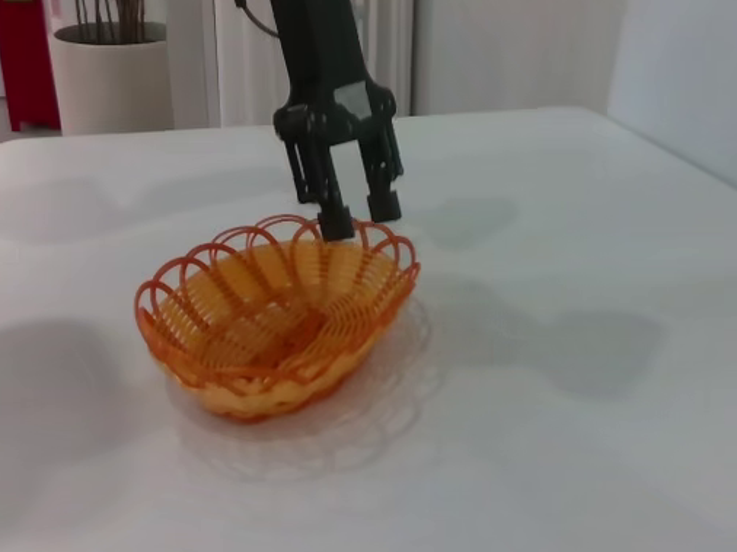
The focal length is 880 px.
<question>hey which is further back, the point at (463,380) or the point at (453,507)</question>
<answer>the point at (463,380)</answer>
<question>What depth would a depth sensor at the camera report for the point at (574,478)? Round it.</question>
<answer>39 centimetres</answer>
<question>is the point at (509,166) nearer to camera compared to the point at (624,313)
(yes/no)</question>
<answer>no</answer>
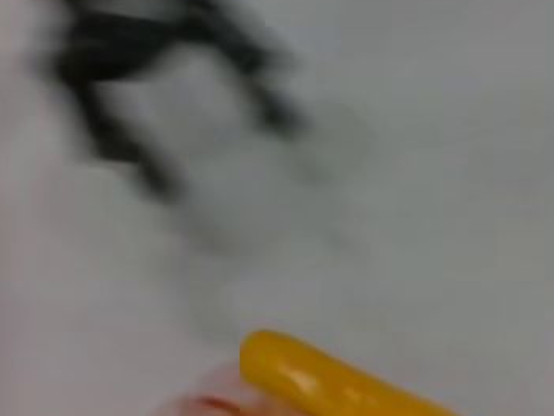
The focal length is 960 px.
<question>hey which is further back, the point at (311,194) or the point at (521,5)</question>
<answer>the point at (521,5)</answer>
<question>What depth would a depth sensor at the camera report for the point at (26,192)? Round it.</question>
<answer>48 centimetres</answer>
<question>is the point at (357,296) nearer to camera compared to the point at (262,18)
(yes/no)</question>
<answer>yes</answer>
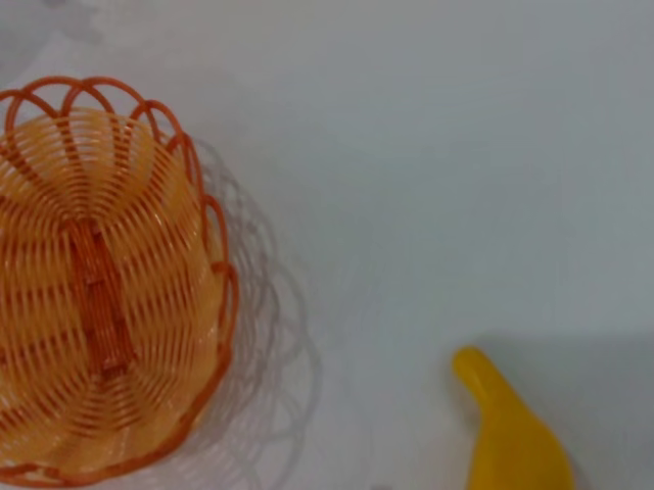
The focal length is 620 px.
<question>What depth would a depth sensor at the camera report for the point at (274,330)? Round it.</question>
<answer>26 centimetres</answer>
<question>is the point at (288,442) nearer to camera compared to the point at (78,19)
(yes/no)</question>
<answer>yes</answer>
